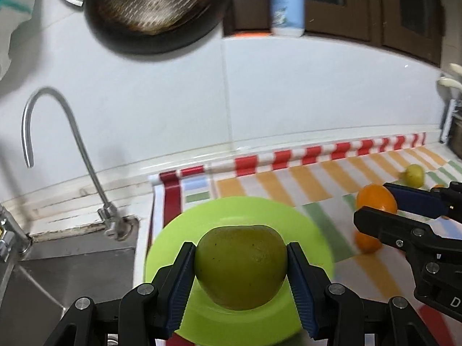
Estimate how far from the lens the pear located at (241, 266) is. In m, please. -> Approx. 0.098m
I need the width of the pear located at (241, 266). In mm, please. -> Approx. 47mm
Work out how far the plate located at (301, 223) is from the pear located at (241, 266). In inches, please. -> Approx. 8.1in
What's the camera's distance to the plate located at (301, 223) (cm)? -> Approx. 28.8cm
